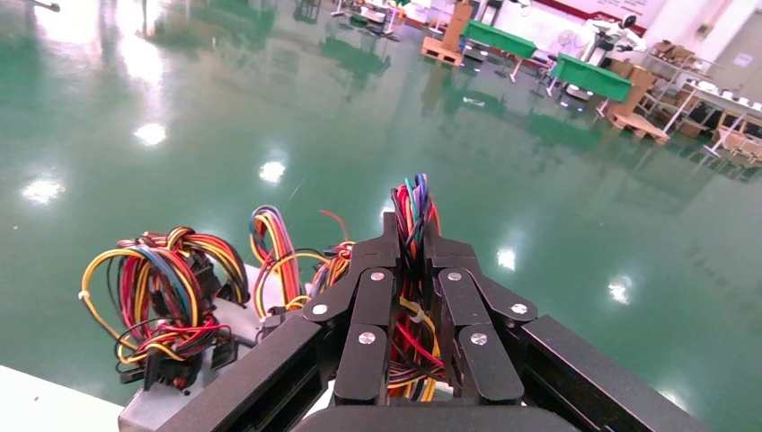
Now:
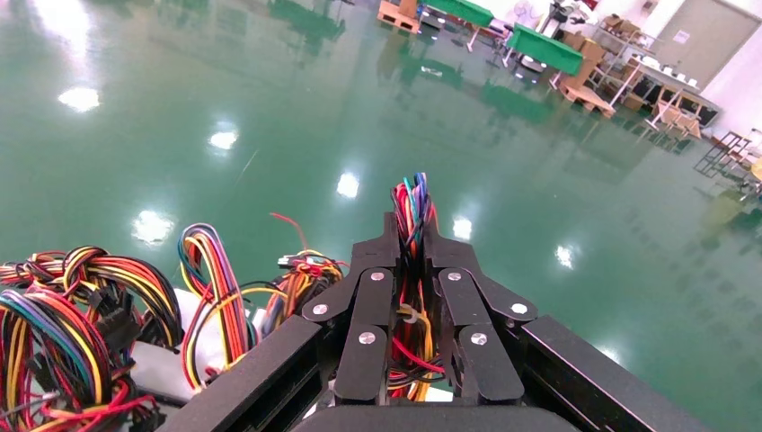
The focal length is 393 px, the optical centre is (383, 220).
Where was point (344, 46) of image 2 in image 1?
[389, 80]
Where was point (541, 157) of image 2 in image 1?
[588, 185]
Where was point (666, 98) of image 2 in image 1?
[727, 123]
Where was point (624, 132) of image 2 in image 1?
[680, 160]
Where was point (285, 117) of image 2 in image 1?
[332, 146]
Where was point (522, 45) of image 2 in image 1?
[567, 74]
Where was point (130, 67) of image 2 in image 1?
[198, 103]
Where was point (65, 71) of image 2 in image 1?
[143, 109]
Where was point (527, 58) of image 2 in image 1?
[572, 87]
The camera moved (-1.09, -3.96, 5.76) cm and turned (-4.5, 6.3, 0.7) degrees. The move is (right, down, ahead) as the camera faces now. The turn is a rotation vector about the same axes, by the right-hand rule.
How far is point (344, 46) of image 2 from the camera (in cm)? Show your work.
Same point in image 1: (389, 80)
Lens distortion: small
With the camera's turn undone = (389, 80) rotated by (4.5, -6.3, -0.7) degrees = (343, 44)
Shift in y = 44 − 46 = -2 px, too small to triangulate
Depth by eye ≈ 370.1 cm
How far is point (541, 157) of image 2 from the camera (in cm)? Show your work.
Same point in image 1: (588, 185)
Lens distortion: small
With the camera's turn undone = (588, 185) rotated by (4.5, -6.3, -0.7) degrees = (537, 154)
Shift in x = 537 − 541 = -4 px, too small to triangulate
Depth by eye ≈ 340.0 cm
